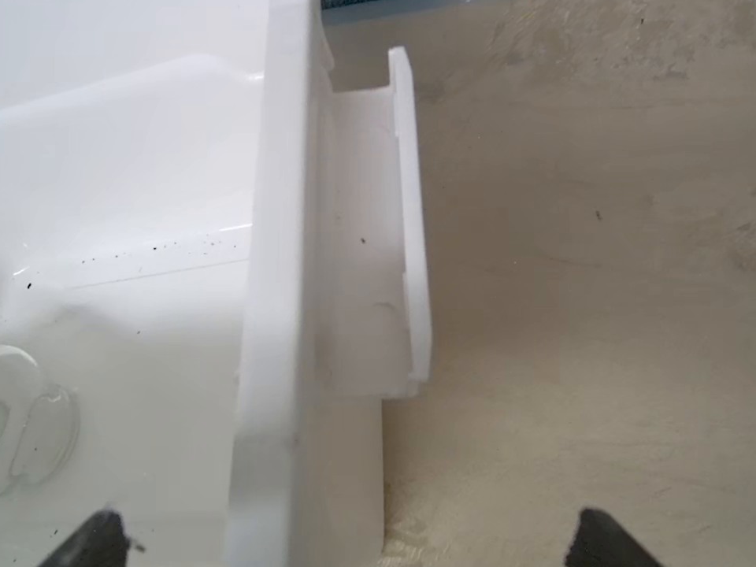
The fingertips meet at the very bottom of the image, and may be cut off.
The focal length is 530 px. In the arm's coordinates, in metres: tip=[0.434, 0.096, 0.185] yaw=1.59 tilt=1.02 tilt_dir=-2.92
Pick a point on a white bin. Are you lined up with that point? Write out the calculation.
White bin: pixel (281, 107)
Going straight down, the gripper lands at: (464, 561)
Error right in the picture ≈ -0.015 m
Error up in the picture ≈ 0.095 m
Picture right, in the arm's axes = (cos(yaw), sin(yaw)) = (cos(1.59), sin(1.59)) = (-0.019, 1.000)
Picture up, in the arm's axes = (-sin(yaw), cos(yaw)) = (-1.000, -0.019)
Move = error right × picture right + error up × picture up = -0.015 × (-0.019, 1.000) + 0.095 × (-1.000, -0.019) = (-0.095, -0.017) m
Goal = tip + move = (0.434, 0.096) + (-0.095, -0.017) = (0.339, 0.079) m
Length of the move = √((-0.095)² + (-0.017)²) = 0.097 m
Lined up (within 0.02 m)? 0.097 ≥ 0.02, so no
